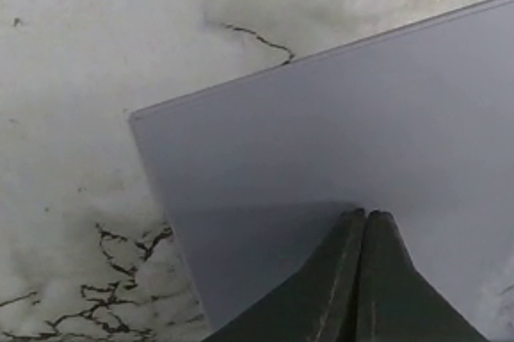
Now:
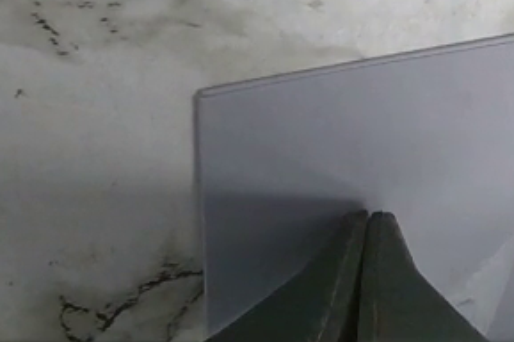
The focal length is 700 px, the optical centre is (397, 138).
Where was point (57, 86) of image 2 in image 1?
[51, 13]
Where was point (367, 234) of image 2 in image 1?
on the gripper
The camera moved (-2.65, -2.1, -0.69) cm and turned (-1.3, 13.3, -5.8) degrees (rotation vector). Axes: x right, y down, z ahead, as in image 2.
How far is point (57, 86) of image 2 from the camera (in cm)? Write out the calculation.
In image 1: (51, 13)
Lens distortion: small
Corrected for the turn = (51, 13) rotated by (1.3, -13.3, 5.8) degrees = (-166, -74)
Shift in x = -166 - 57 = -223 px
Pixels from centre = -166 - 397 = -563 px
Depth = (focal length × move right - pixels from centre × move ahead) / shift = (700 × (-2.65) - (-563) × (-0.69)) / (-223) = (-1855 - 388.47) / (-223) = -2243.47 / (-223) = 10.1 cm
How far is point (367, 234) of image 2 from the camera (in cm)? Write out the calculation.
In image 1: it moves with the camera, so can't triangulate
Estimated depth ≈ 13.0 cm
